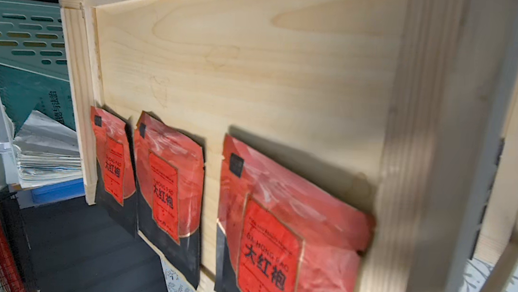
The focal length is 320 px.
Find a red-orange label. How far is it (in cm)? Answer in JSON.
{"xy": [164, 172], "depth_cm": 19.6}
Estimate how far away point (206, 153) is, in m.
0.168
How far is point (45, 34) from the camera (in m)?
0.443
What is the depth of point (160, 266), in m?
0.842
